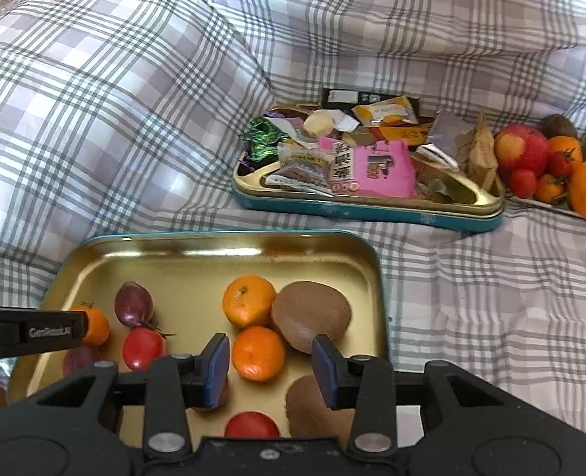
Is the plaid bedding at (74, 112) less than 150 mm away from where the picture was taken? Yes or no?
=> No
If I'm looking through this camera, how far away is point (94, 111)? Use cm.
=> About 29.7 cm
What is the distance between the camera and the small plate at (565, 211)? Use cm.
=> About 33.1 cm
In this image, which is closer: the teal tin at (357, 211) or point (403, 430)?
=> Point (403, 430)
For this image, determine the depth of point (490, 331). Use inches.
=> About 10.1 in
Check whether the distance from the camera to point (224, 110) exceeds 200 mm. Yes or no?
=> Yes
